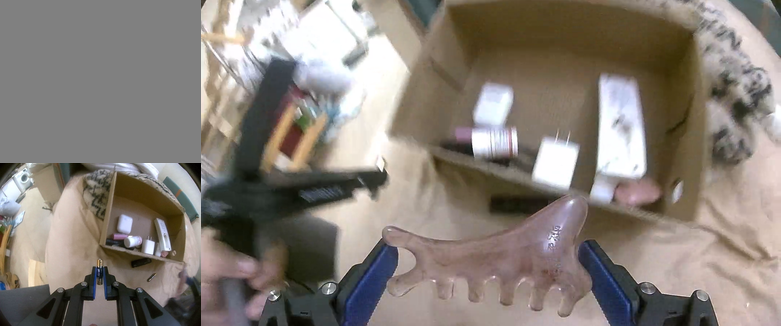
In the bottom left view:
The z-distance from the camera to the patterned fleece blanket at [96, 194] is 20.7cm.
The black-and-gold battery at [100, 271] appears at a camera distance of 11.5cm.
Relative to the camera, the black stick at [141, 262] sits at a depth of 20.5cm.
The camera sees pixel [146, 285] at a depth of 19.6cm.
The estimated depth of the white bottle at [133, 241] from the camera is 18.2cm.
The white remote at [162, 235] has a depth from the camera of 19.2cm.
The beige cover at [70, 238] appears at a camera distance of 20.9cm.
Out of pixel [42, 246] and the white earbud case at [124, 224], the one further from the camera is pixel [42, 246].
